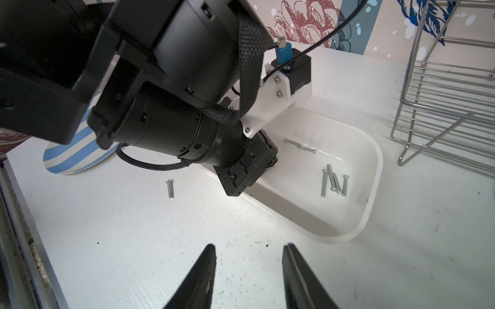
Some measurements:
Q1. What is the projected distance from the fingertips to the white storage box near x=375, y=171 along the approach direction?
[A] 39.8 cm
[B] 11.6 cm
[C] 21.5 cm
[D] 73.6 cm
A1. B

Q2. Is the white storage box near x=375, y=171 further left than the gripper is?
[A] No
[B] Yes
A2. A

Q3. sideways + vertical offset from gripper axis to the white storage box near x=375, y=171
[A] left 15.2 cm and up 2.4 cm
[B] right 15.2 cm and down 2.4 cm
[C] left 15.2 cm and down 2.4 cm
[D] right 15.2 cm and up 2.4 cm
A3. B

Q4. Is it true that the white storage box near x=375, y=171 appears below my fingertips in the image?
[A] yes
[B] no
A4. B

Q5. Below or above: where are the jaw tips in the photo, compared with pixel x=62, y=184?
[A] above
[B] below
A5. B

